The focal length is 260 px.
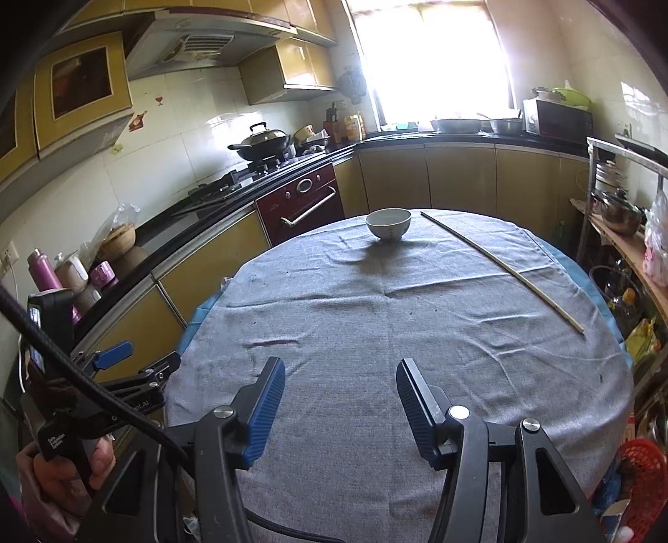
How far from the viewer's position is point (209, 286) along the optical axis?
0.688 meters

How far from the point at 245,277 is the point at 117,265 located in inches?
17.90

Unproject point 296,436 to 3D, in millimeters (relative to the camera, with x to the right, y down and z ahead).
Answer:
(-51, 173, 278)

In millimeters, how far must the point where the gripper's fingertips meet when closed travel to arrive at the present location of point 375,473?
183

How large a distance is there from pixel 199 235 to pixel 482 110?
1.918m

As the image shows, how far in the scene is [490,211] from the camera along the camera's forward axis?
4.262 ft

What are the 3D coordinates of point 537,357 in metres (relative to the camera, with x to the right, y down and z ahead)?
(0.276, 0.086, 0.269)

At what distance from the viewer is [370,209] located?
166.3 centimetres

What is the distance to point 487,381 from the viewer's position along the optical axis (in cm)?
27.3

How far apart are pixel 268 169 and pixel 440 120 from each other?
3.496 ft

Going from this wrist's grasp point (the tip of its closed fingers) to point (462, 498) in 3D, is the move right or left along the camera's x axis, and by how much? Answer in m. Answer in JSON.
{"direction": "right", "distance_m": 0.030}

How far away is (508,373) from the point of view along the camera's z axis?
0.882 feet

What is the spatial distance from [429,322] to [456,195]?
1291mm

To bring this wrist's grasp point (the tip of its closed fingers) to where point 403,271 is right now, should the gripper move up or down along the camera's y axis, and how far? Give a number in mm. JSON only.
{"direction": "up", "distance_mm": 83}

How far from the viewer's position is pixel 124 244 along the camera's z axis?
668mm

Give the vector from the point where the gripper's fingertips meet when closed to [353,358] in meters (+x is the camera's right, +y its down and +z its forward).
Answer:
(0.021, 0.054, 0.231)

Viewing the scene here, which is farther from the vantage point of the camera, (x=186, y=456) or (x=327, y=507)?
(x=327, y=507)

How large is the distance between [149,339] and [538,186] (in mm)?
1875

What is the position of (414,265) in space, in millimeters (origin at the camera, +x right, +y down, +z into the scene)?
(156, -59, 508)

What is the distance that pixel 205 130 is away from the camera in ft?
3.498

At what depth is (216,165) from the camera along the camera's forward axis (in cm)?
119.5

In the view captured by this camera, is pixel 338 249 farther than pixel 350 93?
No

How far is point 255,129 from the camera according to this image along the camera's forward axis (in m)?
1.118

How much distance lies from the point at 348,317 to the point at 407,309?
100 mm

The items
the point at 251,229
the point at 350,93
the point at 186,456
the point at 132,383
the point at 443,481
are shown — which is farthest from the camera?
the point at 350,93

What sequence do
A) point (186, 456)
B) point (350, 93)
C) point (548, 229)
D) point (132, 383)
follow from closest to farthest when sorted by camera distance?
point (186, 456), point (132, 383), point (548, 229), point (350, 93)

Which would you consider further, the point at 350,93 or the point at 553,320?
the point at 350,93
